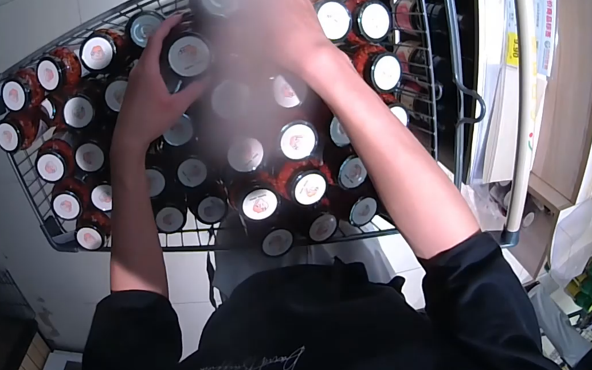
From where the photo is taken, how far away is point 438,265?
312 millimetres

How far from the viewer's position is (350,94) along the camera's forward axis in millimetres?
315

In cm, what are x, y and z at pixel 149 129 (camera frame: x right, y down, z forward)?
(-15.9, -5.9, 36.0)

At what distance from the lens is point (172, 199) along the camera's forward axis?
22.56 inches

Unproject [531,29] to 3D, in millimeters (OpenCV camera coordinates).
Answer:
(307, -178, 341)

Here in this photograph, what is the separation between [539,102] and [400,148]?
1.735 feet

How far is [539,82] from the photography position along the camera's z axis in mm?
583

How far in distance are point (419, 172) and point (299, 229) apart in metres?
0.247

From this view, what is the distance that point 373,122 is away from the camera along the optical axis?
12.17 inches

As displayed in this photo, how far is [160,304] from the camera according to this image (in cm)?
38.8

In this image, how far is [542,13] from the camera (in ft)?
1.405

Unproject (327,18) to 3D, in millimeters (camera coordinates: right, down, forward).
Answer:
(44, -204, 403)

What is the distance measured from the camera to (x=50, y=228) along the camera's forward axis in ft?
1.902

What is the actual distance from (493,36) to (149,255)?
0.633 metres

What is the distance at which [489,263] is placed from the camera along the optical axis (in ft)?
0.951
